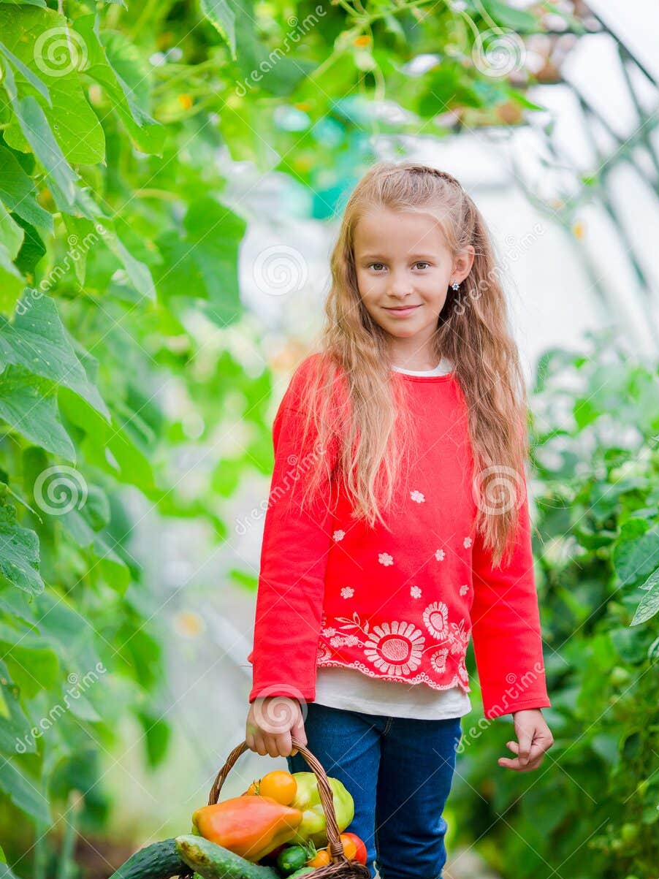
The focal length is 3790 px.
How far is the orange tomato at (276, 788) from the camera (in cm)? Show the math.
Edges: (253, 783), (295, 799)
True size ~ 4.5 cm
Size in the image = sqrt((295 - 253)**2 + (799 - 783)**2) = 45 px
Distance from the camera = focal length * true size / size in the image = 3790 * 4.5 / 45 = 379.0 cm
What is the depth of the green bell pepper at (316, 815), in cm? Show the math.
Edges: (313, 773), (313, 845)
True size ~ 7.3 cm
Size in the image = 845 - 773 = 72 px
Distance from the camera = focal length * true size / size in the image = 3790 * 7.3 / 72 = 384.3 cm
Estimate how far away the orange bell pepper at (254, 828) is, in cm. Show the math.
Edges: (200, 808), (287, 841)
True size ~ 9.4 cm
Size in the image = sqrt((287 - 200)**2 + (841 - 808)**2) = 93 px
Distance from the camera = focal length * true size / size in the image = 3790 * 9.4 / 93 = 383.1 cm
